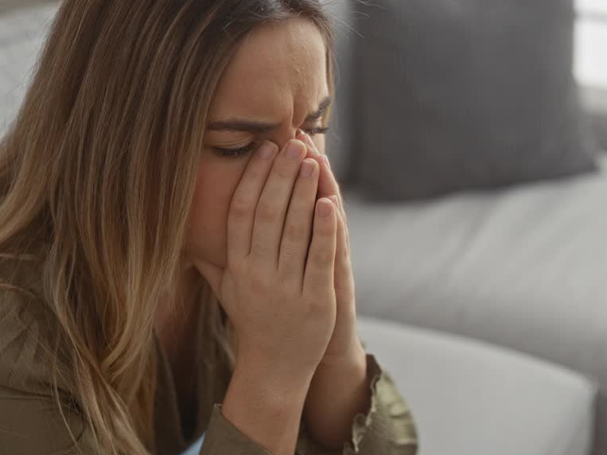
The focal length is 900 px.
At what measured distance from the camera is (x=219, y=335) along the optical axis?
3.68 feet

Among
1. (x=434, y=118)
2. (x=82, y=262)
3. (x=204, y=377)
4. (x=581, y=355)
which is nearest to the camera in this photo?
(x=82, y=262)

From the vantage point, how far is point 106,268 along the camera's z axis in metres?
0.83

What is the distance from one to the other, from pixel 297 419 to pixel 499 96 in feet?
3.75

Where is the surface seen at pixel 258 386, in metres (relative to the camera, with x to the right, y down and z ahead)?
(-0.04, 0.15, 0.87)

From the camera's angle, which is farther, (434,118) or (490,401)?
(434,118)

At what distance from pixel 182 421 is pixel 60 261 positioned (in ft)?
1.35

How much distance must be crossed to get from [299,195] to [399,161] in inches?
42.1

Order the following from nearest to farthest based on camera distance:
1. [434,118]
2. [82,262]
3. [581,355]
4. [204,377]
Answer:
[82,262] < [204,377] < [581,355] < [434,118]

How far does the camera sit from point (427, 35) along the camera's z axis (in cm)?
183

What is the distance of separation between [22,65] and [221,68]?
68 cm

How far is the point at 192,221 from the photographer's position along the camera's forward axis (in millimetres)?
855

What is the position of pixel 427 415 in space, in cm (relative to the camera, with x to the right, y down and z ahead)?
(17, 26, 125)

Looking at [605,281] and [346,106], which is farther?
[346,106]

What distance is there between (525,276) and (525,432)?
16.8 inches

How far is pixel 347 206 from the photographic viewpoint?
6.16 feet

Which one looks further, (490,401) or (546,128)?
(546,128)

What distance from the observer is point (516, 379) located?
52.4 inches

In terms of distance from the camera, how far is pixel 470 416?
1253 mm

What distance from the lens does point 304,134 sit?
84 cm

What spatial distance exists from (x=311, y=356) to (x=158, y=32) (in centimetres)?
34

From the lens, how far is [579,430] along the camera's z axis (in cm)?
135

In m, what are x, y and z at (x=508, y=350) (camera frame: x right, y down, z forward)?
(0.35, 0.21, 1.54)
